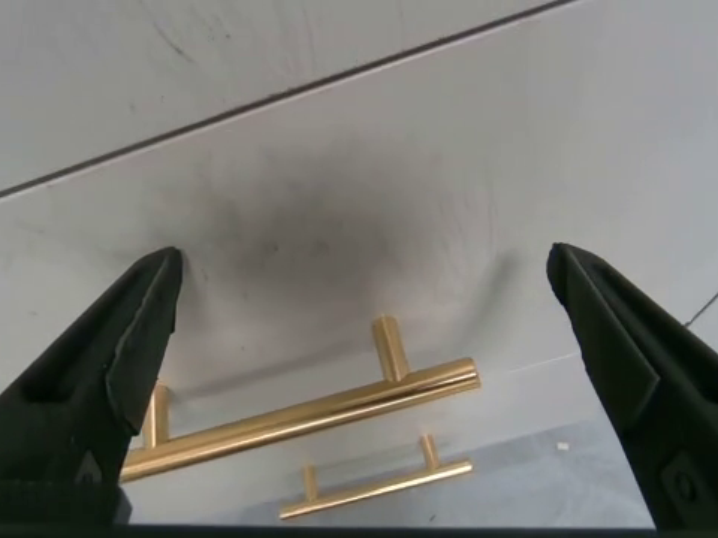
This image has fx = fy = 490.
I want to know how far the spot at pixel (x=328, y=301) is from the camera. approximately 0.162 metres
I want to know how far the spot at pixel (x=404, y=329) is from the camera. approximately 0.187 metres
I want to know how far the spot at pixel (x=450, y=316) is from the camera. approximately 0.187 metres
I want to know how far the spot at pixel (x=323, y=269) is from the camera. approximately 0.150 metres
